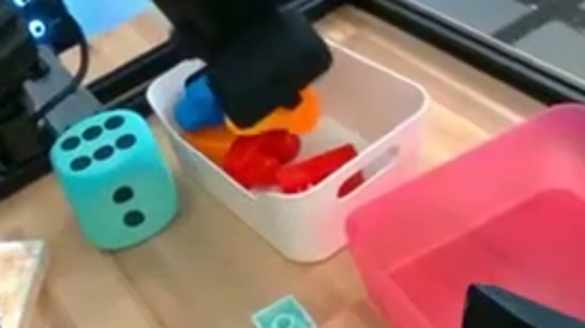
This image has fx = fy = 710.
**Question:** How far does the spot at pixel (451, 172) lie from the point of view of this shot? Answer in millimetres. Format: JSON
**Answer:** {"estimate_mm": 482}

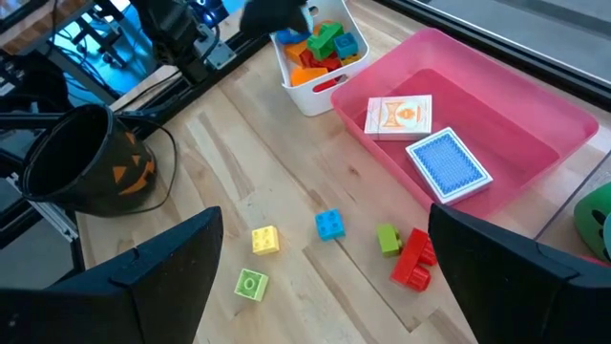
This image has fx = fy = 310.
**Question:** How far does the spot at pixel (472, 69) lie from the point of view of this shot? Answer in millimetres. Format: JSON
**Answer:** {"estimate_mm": 435}

